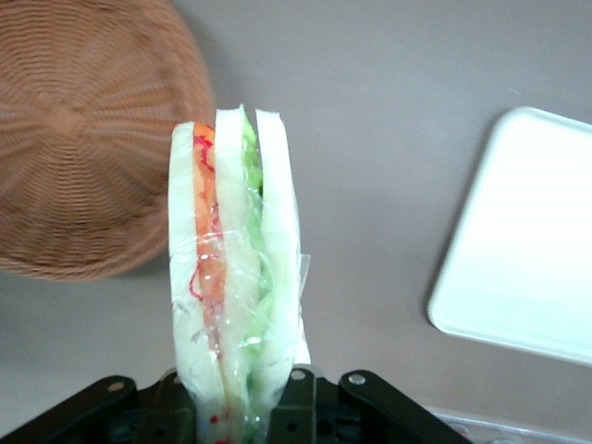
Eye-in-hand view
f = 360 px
- depth of the sandwich at [232, 278]
- Roughly 0.112 metres
- Which has more distance from the camera: the spot at pixel [432, 258] or the basket at [83, 140]?
- The spot at pixel [432, 258]
- the tray at [517, 240] further than 0.2 metres from cam
- Yes
- Length of the straight line joining the basket at [83, 140] and the tray at [517, 240]?
- Roughly 0.475 metres
- Estimate the distance between the camera and the spot at pixel [35, 53].
- Roughly 0.327 metres
